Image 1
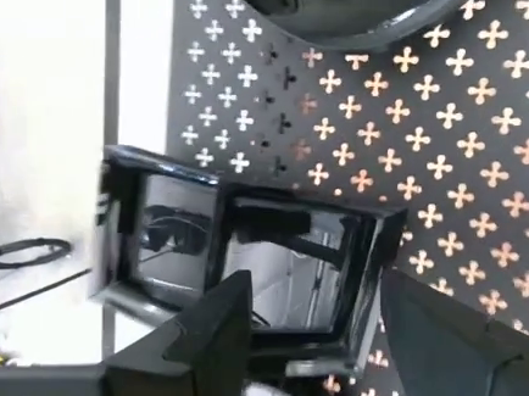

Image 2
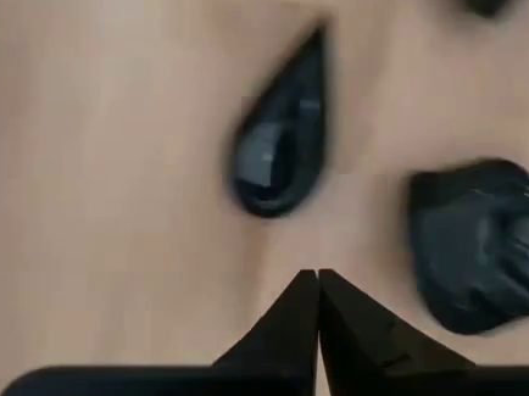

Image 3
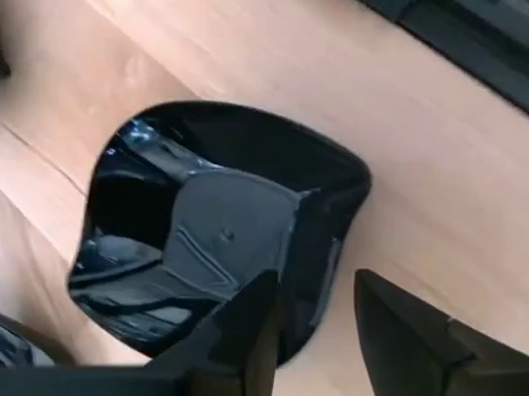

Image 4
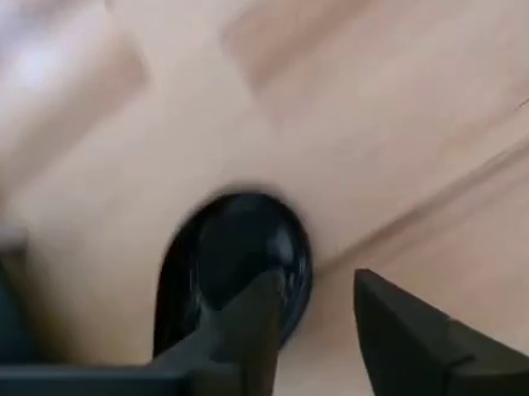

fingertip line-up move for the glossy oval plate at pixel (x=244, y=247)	0.023 m to the left; 0.001 m up.
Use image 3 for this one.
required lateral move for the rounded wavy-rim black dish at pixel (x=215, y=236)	Left.
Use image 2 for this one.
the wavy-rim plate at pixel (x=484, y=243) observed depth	0.196 m.
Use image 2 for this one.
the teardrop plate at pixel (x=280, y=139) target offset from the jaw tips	0.012 m to the left; 0.029 m up; 0.090 m forward.
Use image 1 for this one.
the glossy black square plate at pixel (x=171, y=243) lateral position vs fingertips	0.052 m to the left.
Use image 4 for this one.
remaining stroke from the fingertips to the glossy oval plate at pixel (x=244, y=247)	0.026 m.
